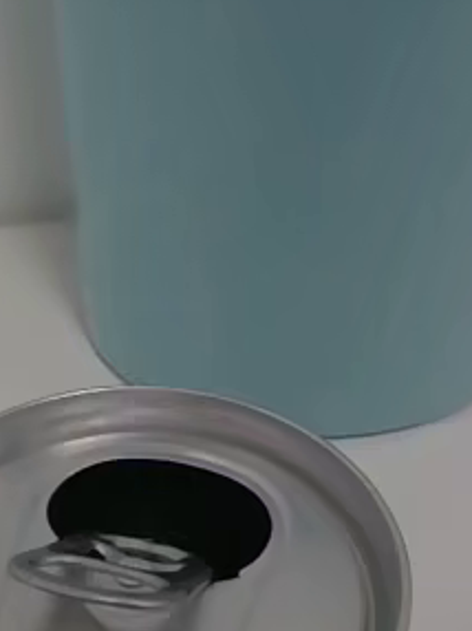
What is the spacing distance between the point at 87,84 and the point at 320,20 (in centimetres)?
7.1

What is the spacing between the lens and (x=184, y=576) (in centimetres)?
8.2

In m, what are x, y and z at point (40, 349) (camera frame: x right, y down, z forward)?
(-0.068, 0.012, 0.298)

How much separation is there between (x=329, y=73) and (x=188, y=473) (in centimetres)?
13.4

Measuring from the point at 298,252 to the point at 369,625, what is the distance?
15.7 centimetres

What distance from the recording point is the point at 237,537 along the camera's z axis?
0.089 metres

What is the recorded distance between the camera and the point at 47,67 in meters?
0.351

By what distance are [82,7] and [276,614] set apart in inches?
7.36

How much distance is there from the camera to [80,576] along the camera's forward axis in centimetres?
8.0

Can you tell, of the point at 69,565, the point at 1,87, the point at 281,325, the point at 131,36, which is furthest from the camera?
the point at 1,87

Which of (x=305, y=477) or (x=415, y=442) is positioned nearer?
(x=305, y=477)

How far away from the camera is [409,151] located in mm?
216

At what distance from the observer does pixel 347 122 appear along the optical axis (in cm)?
21.1

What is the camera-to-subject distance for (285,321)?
24.0 centimetres

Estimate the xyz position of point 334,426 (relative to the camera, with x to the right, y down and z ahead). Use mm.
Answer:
(29, 34, 260)

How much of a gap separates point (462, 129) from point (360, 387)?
0.248 feet

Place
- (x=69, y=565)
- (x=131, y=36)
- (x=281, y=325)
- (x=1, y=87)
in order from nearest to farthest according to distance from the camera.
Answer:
(x=69, y=565) < (x=131, y=36) < (x=281, y=325) < (x=1, y=87)

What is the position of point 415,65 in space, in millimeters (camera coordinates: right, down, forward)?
(40, -55, 205)

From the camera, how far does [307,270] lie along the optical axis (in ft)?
0.759

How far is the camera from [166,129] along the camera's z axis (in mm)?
223

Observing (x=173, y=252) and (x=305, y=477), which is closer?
(x=305, y=477)

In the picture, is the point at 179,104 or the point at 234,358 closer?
the point at 179,104

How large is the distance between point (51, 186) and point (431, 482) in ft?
0.697
